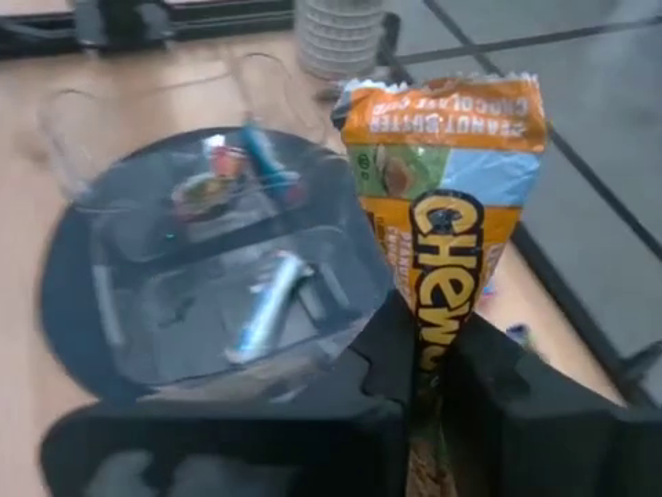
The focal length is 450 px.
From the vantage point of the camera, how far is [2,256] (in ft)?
1.63

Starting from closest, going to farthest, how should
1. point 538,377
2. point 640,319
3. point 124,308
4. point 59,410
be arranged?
1. point 538,377
2. point 59,410
3. point 124,308
4. point 640,319

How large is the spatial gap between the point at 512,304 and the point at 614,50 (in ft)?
10.21

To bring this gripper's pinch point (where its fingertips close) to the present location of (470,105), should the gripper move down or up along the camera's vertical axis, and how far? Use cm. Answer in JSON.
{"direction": "up", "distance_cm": 4.0}

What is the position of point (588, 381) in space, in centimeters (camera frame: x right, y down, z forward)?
(28.6, 14.8, 47.1)

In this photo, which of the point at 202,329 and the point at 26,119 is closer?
the point at 202,329

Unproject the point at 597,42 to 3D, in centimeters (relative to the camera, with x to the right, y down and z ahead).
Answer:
(178.0, -137.7, 280.1)

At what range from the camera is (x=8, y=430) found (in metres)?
0.40

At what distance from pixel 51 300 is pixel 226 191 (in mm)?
209

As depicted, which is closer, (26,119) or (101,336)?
(101,336)

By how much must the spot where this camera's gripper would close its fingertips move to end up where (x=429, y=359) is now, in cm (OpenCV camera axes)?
(-0.1, 0.4, -1.9)

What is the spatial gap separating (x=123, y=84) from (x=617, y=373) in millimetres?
754

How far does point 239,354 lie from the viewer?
0.45 metres

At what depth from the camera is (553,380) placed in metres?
0.06

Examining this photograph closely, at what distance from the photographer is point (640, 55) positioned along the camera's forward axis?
2.75 m

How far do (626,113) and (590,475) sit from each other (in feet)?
9.80

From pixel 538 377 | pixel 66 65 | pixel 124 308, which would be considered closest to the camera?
pixel 538 377

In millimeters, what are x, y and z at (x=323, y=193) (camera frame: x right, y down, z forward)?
(-8, -72, 592)

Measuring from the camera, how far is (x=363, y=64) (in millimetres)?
667

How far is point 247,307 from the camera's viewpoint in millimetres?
486

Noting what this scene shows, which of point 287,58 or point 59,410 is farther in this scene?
point 287,58

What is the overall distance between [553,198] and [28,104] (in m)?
1.91

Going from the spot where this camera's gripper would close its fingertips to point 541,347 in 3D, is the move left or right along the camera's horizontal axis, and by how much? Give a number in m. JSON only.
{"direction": "right", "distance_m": 0.221}

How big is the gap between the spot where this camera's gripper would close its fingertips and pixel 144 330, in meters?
0.41

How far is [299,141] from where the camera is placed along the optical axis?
647mm

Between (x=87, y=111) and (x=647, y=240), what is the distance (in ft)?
7.01

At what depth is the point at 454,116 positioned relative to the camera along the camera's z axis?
2.62 inches
